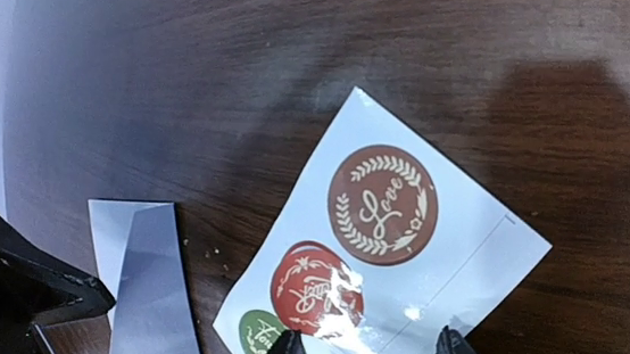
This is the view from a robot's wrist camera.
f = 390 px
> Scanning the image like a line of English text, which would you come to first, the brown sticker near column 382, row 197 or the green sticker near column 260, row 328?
The green sticker.
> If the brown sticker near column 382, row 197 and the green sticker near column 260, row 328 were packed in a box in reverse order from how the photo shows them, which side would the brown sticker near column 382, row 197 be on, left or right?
Left.
